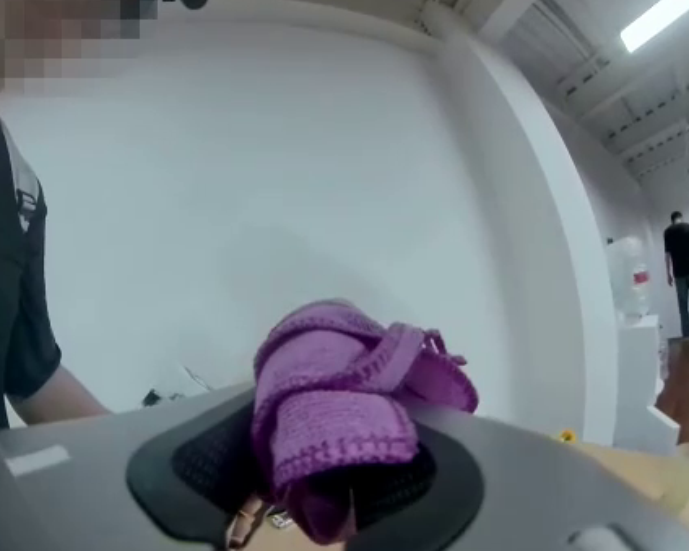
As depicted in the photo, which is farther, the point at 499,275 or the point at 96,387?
the point at 499,275

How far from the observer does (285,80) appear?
77.0 centimetres

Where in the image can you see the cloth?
[332, 403]

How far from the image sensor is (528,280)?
3.062 ft

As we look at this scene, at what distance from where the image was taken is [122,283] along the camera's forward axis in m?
0.486

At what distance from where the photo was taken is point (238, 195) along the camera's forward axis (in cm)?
63.7

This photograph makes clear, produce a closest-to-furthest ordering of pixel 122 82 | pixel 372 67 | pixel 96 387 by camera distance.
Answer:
1. pixel 96 387
2. pixel 122 82
3. pixel 372 67

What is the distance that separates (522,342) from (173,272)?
1.321 meters

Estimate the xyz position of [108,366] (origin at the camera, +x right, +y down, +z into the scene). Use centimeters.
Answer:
(-59.3, 24.2, 43.7)

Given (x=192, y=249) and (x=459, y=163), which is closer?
(x=192, y=249)

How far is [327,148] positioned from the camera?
30.26 inches

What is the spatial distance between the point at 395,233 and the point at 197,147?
689mm

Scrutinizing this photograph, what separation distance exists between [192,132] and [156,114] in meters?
0.165

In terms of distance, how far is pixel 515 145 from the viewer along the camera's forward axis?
911 millimetres

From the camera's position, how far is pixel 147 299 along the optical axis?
0.505 meters

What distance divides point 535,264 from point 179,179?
52.32 inches

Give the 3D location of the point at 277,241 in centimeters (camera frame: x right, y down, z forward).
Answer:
(-18.6, -9.5, 65.5)

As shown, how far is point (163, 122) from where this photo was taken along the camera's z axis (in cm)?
58.3
